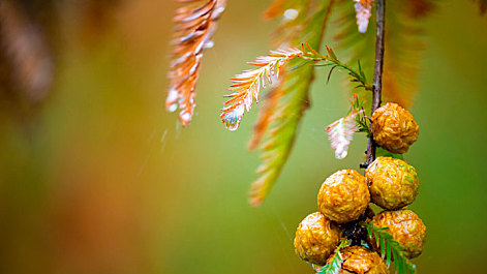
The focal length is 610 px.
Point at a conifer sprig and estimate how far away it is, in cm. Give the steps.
Position in the image: (253, 84)
Edges: (222, 121), (293, 48)
Apparent size = sqrt((293 - 222)**2 + (121 - 48)**2) = 102 px
Actual size ~ 4.4 cm
Distance from the camera = focal length * actual size / apparent size = 610 * 4.4 / 102 = 26.3 cm
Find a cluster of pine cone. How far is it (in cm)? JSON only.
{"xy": [358, 213], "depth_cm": 25.0}
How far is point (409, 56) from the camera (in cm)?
36.2
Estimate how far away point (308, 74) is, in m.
0.34
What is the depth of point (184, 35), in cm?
28.2
